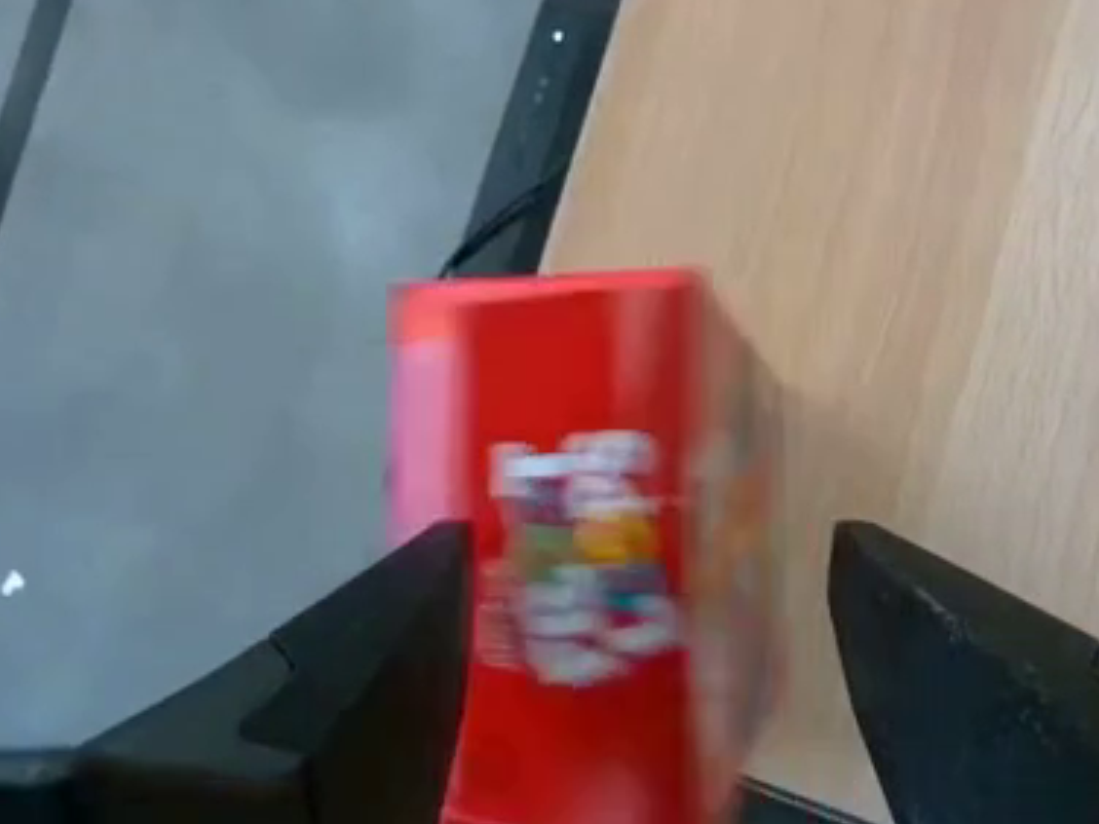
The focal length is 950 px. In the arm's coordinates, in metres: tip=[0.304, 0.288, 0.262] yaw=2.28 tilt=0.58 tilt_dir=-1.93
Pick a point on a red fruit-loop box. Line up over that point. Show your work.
Red fruit-loop box: pixel (583, 393)
Where the gripper would land: (666, 567)
Error right in the picture ≈ -0.009 m
Error up in the picture ≈ 0.019 m
Picture right, in the arm's axes = (cos(yaw), sin(yaw)) = (cos(2.28), sin(2.28)) = (-0.651, 0.759)
Picture up, in the arm's axes = (-sin(yaw), cos(yaw)) = (-0.759, -0.651)
Move = error right · picture right + error up · picture up = -0.009 · (-0.651, 0.759) + 0.019 · (-0.759, -0.651) = (-0.009, -0.019) m
New position = tip + move = (0.304, 0.288) + (-0.009, -0.019) = (0.295, 0.269) m
Length of the move = √((-0.009)² + (-0.019)²) = 0.021 m
Lined up before the move (within 0.02 m)? 0.021 ≥ 0.02, so no
